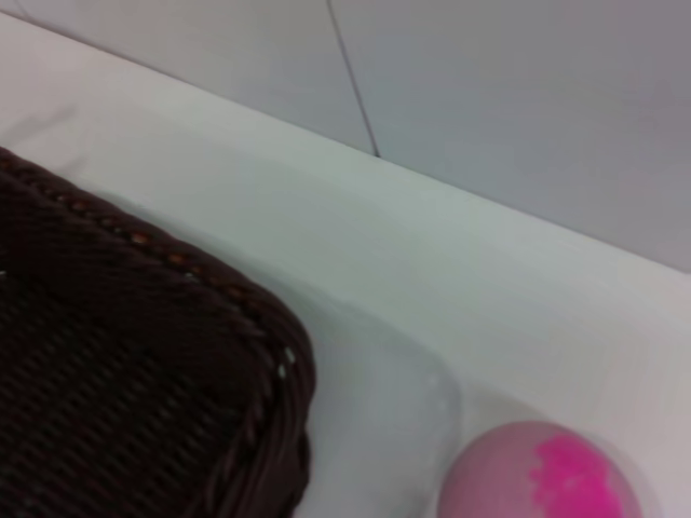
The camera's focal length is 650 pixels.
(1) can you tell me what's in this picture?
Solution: a dark brown woven basket and a round pink object with a brighter pink patch on a white surface, next to a pale wall or panel.
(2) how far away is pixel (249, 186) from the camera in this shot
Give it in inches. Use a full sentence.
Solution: The camera depth at pixel (249, 186) is 16.4in.
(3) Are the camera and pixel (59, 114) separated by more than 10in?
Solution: yes
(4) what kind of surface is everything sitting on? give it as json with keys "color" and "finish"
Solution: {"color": "white", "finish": "smooth"}
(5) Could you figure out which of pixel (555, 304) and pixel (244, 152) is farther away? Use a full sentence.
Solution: Between pixel (555, 304) and pixel (244, 152), the object deeper in the scene is pixel (244, 152).
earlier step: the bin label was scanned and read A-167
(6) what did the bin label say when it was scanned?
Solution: it read A-167
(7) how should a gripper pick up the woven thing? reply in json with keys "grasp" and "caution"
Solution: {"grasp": "pinch the raised rim from above, one finger inside and one outside", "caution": "squeeze gently so the weave doesn't bend, and keep it level when lifting"}
